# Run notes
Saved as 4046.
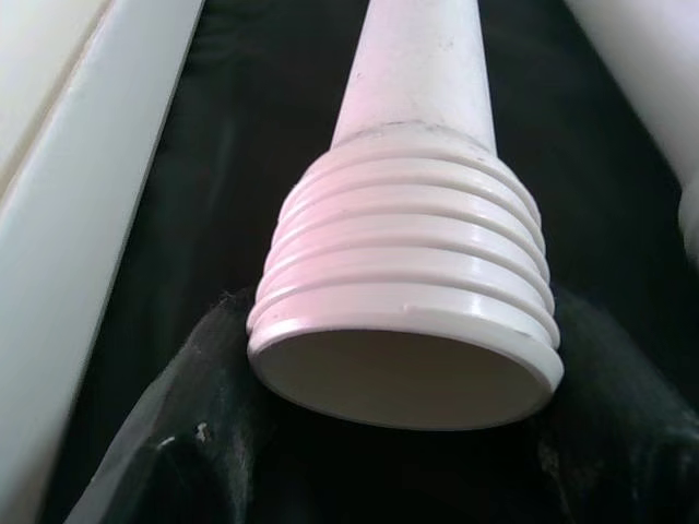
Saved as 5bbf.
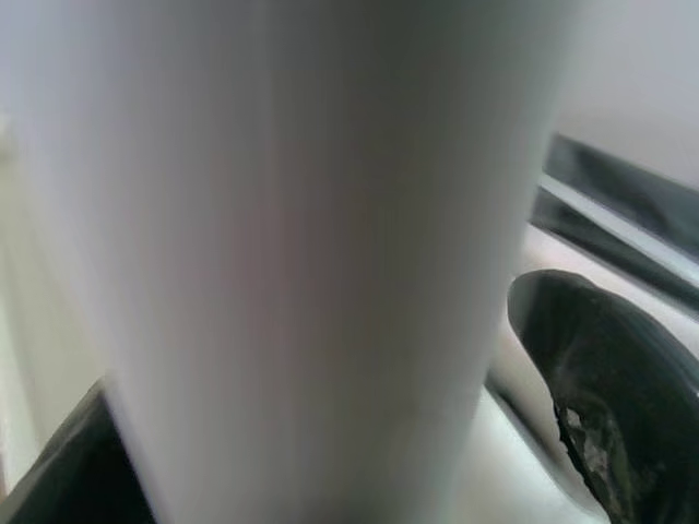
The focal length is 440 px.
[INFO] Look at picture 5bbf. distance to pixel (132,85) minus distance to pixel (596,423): 5 centimetres
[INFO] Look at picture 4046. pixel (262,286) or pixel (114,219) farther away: pixel (114,219)
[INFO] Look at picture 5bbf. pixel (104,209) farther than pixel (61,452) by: 7 centimetres
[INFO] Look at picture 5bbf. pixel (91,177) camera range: 14 centimetres
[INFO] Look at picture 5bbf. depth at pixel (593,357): 7 centimetres
